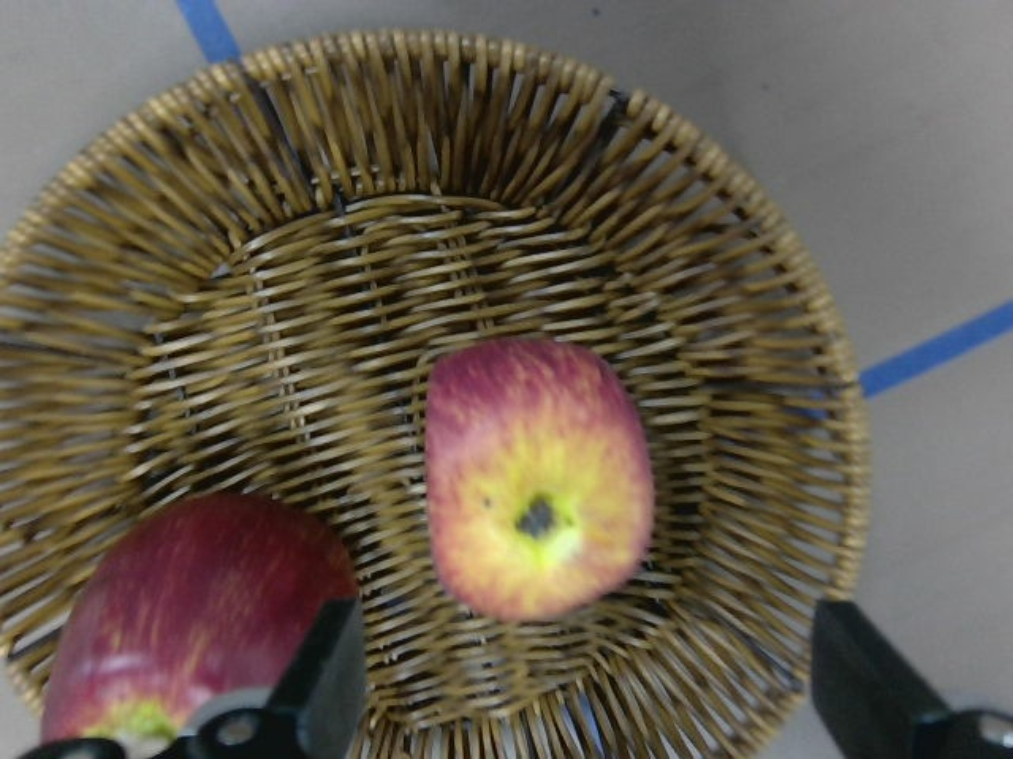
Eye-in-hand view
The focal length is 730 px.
would the apple at (x=540, y=481) be more than 2 centimetres across
1. Yes
2. No
-> 1
Checking: how far is the apple at (x=540, y=481) from my camera right now?
1. 9.9 centimetres
2. 16.6 centimetres
3. 27.8 centimetres
4. 46.4 centimetres
-> 2
